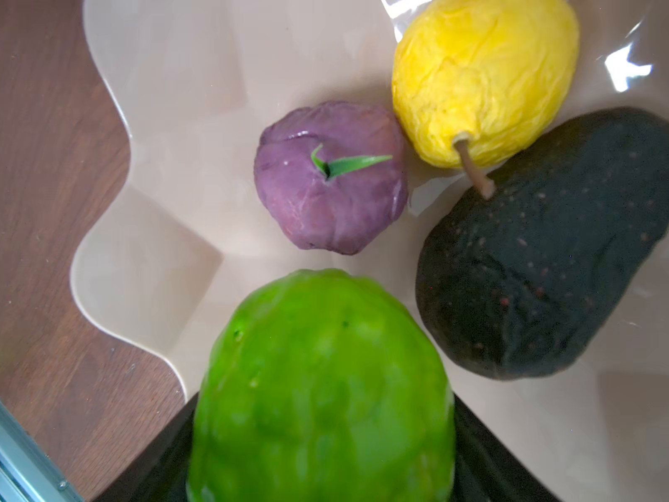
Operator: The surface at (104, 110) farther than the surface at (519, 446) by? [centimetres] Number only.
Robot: 5.8
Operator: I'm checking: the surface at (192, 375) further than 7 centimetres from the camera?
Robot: yes
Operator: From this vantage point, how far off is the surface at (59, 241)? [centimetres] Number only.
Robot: 19.8
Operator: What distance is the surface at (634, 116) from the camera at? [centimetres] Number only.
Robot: 7.7
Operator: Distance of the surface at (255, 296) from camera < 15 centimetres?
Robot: yes
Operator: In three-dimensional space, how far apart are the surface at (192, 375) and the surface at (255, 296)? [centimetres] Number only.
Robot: 7.6
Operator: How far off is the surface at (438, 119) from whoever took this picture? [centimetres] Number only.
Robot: 8.5
